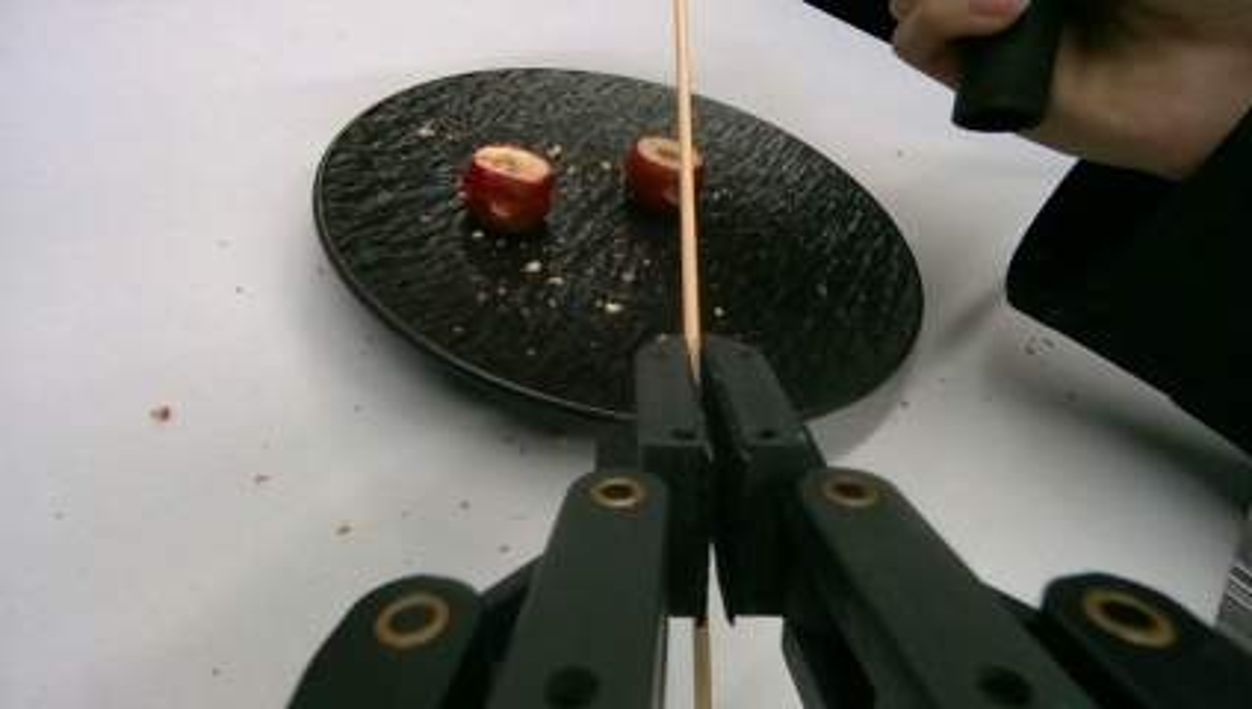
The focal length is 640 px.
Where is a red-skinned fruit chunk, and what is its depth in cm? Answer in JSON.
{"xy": [506, 181], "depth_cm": 20.4}
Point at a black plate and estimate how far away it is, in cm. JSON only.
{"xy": [810, 285], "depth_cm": 22.8}
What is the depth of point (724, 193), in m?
0.267
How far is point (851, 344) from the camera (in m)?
0.198
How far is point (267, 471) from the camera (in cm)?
15.0
